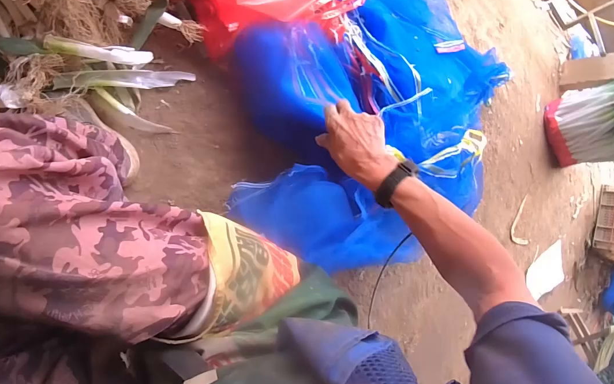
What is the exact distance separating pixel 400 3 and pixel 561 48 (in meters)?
1.056

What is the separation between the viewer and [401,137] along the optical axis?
68.3cm

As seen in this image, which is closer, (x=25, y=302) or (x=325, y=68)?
(x=25, y=302)

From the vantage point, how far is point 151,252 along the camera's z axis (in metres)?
0.279

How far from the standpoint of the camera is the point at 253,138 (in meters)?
0.723

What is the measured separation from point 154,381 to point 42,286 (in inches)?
8.62

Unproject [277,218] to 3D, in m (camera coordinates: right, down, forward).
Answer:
(-0.054, 0.050, 0.661)

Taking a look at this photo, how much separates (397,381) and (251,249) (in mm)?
218

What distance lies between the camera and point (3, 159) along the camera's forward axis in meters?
0.174

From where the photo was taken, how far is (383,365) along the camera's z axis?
25.2cm

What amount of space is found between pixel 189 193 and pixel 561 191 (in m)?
1.487

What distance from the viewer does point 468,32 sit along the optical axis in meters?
0.942

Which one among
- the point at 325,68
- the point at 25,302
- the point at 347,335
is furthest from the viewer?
the point at 325,68

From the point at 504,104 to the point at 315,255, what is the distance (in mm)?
860

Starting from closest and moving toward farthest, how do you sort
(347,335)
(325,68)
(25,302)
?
(25,302) < (347,335) < (325,68)

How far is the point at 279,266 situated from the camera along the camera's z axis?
41.6 cm

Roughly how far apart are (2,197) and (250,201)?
52.9 centimetres

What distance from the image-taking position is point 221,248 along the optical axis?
0.345 meters

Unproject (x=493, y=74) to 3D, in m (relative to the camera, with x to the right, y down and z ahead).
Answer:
(0.547, -0.324, 0.882)

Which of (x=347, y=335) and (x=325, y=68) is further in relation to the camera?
(x=325, y=68)

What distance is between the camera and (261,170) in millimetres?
728

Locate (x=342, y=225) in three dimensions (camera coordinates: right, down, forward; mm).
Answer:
(66, 61, 644)
